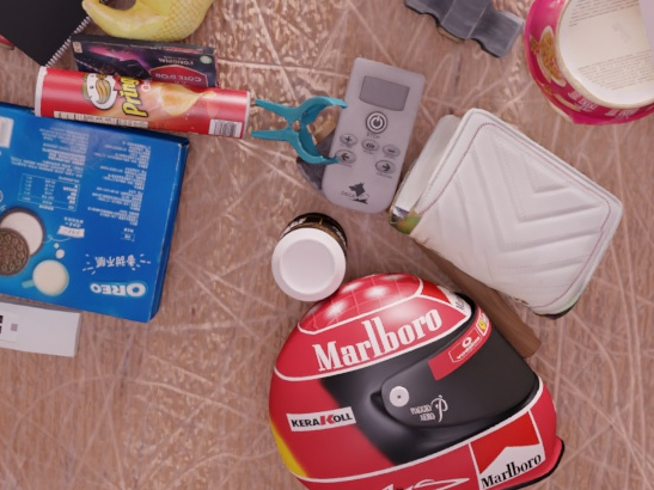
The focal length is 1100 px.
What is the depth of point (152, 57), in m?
1.133
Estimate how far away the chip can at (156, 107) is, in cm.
113.3
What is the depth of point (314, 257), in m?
1.076
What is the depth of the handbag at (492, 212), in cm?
109.4
